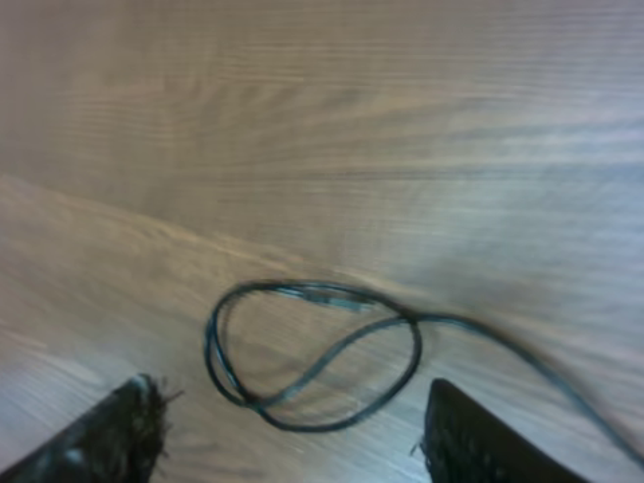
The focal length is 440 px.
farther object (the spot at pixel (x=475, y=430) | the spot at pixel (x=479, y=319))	the spot at pixel (x=479, y=319)
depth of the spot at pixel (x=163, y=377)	37 cm
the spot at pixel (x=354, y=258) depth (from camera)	30 cm
